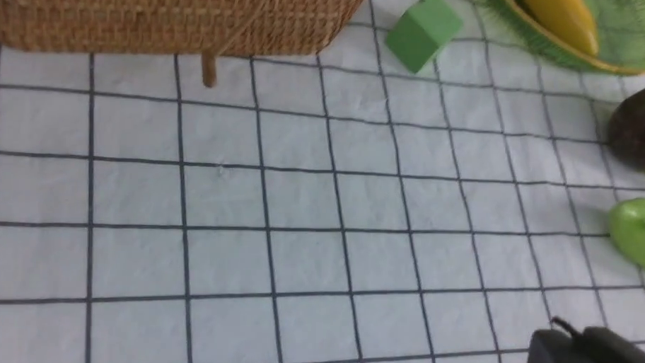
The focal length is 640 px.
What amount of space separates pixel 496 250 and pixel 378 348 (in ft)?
0.386

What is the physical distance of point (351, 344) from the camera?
1.166 ft

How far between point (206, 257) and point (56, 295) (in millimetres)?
77

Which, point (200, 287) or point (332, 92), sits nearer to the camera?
point (200, 287)

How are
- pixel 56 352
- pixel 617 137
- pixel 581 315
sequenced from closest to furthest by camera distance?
pixel 56 352 → pixel 581 315 → pixel 617 137

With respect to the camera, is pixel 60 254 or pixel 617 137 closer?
pixel 60 254

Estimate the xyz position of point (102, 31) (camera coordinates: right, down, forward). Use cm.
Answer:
(-12.2, -8.3, 36.0)

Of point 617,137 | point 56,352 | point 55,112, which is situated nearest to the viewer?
point 56,352

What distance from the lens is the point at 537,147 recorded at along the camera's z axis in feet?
1.587

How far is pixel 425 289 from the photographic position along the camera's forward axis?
0.391m

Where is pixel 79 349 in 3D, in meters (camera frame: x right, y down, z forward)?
(-0.115, 0.080, 0.301)

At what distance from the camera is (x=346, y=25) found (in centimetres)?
46.5

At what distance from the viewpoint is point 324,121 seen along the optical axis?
0.419 meters

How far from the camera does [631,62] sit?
52.7cm

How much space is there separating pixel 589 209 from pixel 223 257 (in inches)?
11.17

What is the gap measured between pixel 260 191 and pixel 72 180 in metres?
0.103

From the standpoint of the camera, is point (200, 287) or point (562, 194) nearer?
point (200, 287)

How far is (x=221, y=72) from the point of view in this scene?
40.6 centimetres

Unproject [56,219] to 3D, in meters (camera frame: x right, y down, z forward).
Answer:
(-0.135, 0.020, 0.325)

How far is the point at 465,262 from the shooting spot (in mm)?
412

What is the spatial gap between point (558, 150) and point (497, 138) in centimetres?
5.5

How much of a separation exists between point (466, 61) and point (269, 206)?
0.703 feet

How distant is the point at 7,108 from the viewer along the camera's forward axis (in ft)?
1.121
